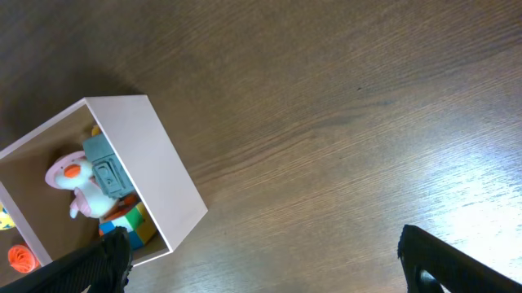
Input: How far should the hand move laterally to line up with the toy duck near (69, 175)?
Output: Best guess: 25.9 cm to the left.
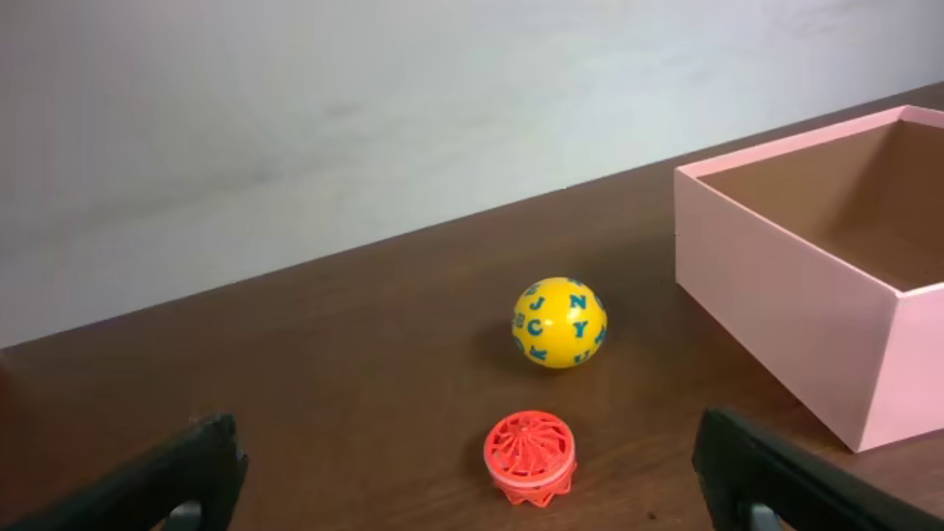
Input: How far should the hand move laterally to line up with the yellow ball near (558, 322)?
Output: Best guess: 5.5 cm to the right.
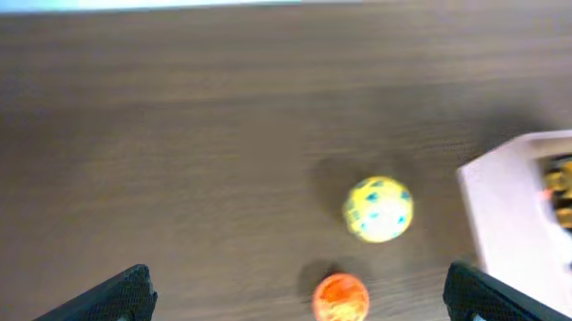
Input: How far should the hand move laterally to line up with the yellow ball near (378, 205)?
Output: Best guess: 7.2 cm to the right.
